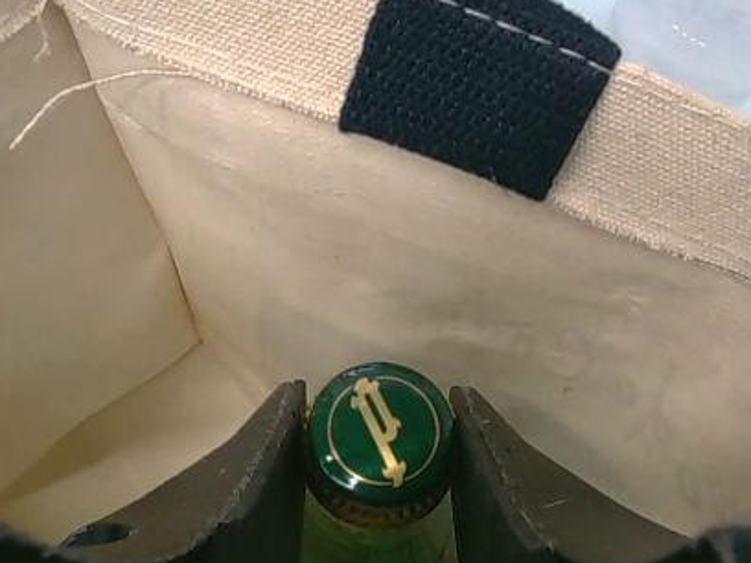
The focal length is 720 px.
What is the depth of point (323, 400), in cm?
12.1
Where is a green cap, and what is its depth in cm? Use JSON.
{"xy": [380, 420], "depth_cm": 11.8}
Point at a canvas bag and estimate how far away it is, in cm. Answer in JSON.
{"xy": [39, 322], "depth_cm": 22.1}
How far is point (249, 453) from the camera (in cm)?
10.4
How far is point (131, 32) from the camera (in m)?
0.119
